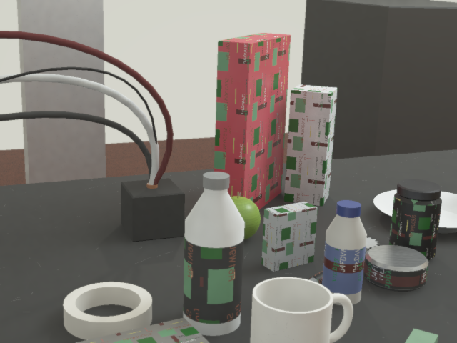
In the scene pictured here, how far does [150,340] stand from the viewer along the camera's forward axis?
2.415 ft

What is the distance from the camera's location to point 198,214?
77.2 cm

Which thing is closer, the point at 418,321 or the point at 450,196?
the point at 418,321

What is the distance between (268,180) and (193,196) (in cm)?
14.4

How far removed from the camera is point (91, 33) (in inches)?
132.55

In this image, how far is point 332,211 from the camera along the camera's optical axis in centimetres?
122.3

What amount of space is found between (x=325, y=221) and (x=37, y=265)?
480 mm

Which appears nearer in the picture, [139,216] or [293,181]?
[139,216]

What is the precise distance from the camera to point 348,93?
8.415 ft

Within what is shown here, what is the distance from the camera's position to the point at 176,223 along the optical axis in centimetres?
107.2

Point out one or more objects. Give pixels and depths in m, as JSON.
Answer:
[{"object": "can", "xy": [395, 268], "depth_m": 0.915}]

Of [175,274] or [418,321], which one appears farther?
[175,274]

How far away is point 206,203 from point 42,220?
0.458 metres

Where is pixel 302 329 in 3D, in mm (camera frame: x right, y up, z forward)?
(73, -156, 687)

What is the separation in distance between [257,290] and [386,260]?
0.271 m

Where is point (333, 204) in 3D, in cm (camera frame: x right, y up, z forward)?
(19.1, -6.0, 126.1)

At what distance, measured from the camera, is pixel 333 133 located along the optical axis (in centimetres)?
126.7

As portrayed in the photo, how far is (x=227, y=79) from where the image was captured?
1099 millimetres
